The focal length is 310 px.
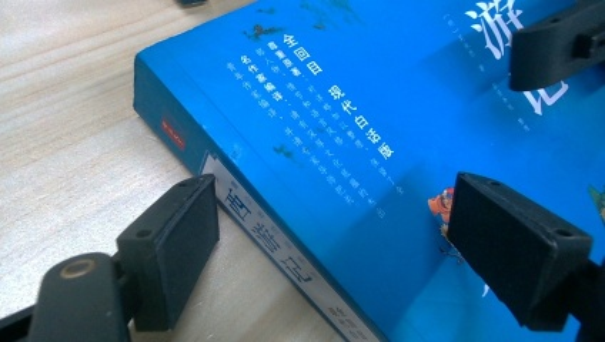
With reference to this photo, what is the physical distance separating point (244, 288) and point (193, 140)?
0.169 ft

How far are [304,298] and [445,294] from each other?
4.6cm

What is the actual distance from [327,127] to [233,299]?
64 mm

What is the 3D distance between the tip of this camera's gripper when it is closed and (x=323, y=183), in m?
0.017

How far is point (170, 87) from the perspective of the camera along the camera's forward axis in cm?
9.2

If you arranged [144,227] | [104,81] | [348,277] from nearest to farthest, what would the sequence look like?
[144,227] < [348,277] < [104,81]

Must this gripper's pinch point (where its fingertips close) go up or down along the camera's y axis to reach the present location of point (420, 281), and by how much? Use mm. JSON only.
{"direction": "down", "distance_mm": 27}

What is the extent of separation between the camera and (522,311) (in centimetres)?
6.5

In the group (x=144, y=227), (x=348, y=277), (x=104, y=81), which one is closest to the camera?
(x=144, y=227)

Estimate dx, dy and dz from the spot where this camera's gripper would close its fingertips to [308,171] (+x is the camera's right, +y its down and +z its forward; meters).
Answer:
(-0.008, -0.007, -0.016)

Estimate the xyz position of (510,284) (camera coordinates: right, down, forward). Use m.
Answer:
(0.046, 0.025, 0.069)

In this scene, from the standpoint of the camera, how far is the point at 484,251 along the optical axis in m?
0.077

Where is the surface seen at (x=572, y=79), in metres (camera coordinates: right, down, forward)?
(0.135, -0.046, 0.154)

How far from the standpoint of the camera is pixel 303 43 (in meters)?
0.111

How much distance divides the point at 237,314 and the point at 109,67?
4.02 inches

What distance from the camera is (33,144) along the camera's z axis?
97 millimetres

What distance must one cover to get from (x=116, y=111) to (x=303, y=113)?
6.8cm

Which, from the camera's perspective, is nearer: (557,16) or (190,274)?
(190,274)

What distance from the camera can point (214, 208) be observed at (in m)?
0.090

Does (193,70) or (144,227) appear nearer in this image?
(144,227)

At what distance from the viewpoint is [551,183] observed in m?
0.132

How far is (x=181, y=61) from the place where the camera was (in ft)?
0.313

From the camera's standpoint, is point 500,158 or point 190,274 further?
point 500,158

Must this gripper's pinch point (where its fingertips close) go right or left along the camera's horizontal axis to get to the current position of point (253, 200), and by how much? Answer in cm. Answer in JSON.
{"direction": "left", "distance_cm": 2.4}

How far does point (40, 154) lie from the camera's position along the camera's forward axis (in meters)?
0.097

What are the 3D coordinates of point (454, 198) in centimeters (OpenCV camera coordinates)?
(4.4, 0.8, 8.9)

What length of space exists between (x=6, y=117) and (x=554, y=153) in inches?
8.33
